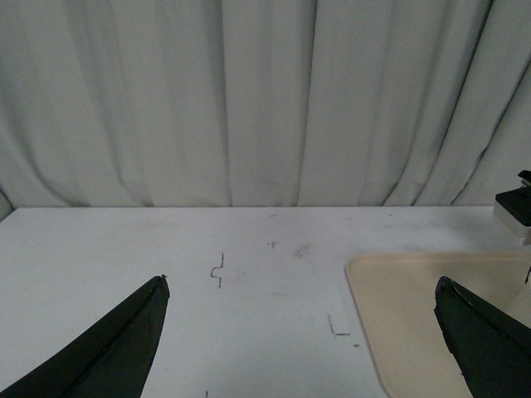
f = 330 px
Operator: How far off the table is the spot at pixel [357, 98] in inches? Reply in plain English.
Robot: It's 8.2 in up.
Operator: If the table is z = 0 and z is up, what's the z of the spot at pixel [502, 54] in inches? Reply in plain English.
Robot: It's 10.5 in up.
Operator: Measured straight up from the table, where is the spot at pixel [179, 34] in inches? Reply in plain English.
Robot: Its height is 11.5 in.
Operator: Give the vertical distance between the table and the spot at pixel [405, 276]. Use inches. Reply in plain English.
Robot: Its height is 0.0 in.
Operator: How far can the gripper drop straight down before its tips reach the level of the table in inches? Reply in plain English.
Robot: The drop is 9.9 in.
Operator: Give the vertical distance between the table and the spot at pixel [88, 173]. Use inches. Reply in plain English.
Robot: It's 3.3 in up.
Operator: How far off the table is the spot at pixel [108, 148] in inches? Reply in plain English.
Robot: It's 5.1 in up.
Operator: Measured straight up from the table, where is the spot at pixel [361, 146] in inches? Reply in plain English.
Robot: It's 5.2 in up.
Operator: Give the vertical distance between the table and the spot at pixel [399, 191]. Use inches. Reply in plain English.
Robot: Its height is 1.6 in.
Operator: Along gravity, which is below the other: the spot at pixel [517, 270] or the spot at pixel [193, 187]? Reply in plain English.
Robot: The spot at pixel [517, 270] is lower.
